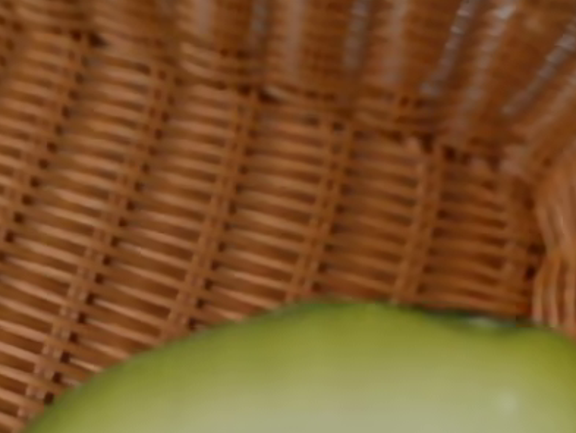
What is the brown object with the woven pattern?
It looks like a wicker basket seen from the inside.

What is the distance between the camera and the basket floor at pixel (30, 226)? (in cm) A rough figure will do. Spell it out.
twenty-three centimetres

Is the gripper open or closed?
Can't tell, no gripper visible

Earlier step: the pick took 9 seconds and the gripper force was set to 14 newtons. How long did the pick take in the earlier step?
The pick took 9 seconds.

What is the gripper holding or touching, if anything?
The gripper's fingers aren't in view, so I can't tell whether it is holding or touching anything.

